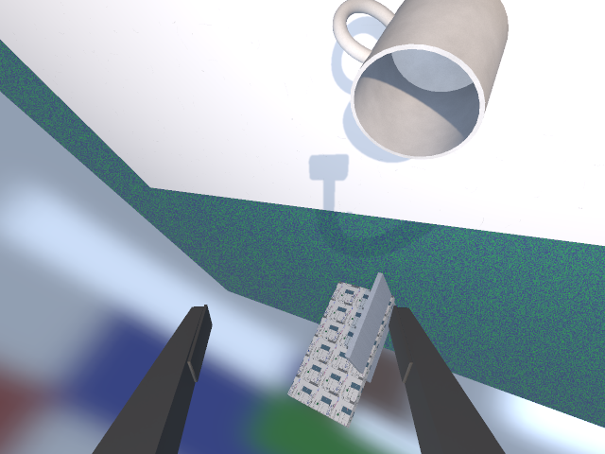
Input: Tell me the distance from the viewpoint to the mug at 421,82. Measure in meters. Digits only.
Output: 0.300
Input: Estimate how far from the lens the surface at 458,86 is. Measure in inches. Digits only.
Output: 11.3
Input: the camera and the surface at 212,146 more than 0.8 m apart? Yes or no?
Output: No
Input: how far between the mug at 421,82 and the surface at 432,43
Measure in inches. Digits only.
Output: 4.6
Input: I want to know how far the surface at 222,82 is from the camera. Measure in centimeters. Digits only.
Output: 42.5
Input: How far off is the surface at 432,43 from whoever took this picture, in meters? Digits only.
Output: 0.191
